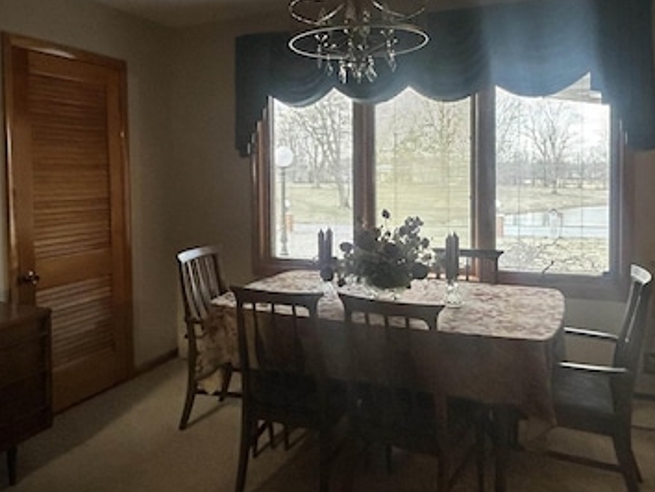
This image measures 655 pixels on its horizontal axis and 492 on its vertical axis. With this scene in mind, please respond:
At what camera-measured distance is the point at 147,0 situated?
3.52 metres

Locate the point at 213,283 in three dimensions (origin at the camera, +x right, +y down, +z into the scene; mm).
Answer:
(-707, 222, 3495)

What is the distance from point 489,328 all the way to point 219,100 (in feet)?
8.78

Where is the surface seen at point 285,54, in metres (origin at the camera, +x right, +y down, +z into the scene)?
(-0.29, -1.32, 3.80)

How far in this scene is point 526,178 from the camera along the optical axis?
3.51 meters

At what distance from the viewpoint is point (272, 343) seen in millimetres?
2464

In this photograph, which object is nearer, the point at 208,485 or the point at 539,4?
the point at 208,485

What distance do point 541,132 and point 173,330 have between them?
296cm

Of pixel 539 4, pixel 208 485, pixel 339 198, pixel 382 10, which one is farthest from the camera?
pixel 339 198

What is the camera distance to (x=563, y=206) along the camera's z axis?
346 cm

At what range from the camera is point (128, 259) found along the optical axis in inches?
155

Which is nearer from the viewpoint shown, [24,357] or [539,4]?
[24,357]

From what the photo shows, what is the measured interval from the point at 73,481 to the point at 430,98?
2.88 metres

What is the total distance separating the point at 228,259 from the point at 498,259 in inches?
75.2

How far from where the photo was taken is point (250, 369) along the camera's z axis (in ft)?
8.31

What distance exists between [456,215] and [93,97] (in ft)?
8.05

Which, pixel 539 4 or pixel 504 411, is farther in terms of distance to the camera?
pixel 539 4

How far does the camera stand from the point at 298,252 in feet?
13.4

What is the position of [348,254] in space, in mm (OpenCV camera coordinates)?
(96, 31, 2805)

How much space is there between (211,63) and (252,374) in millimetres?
2511

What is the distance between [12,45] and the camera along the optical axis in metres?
2.95

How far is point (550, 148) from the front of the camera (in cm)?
345

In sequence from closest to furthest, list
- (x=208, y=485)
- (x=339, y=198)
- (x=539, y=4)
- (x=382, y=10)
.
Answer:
(x=382, y=10) < (x=208, y=485) < (x=539, y=4) < (x=339, y=198)
